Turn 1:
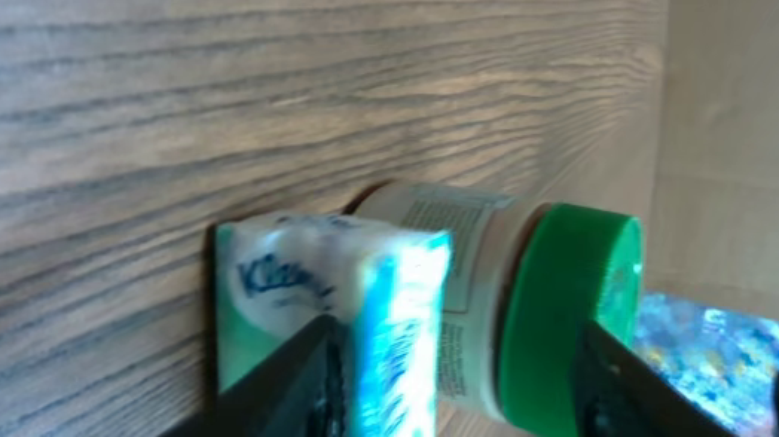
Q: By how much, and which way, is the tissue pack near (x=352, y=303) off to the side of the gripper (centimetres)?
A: 2 cm left
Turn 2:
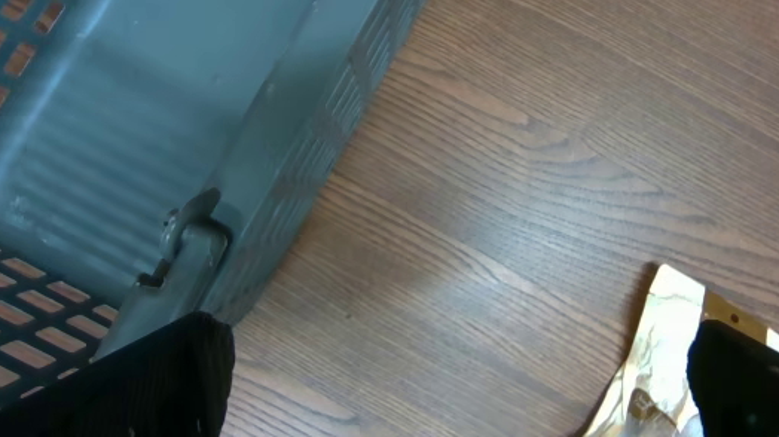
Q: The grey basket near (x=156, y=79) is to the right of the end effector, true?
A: no
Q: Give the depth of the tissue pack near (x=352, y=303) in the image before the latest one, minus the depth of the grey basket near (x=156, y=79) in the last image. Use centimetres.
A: -30 cm
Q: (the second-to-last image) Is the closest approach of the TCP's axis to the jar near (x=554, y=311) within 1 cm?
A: no
